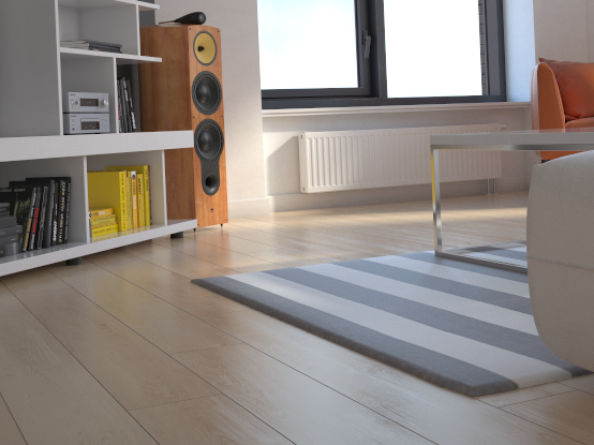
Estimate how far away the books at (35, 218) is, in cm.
358.5
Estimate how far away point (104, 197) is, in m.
4.09
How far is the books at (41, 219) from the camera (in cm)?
364.4
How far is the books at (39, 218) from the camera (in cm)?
361.5
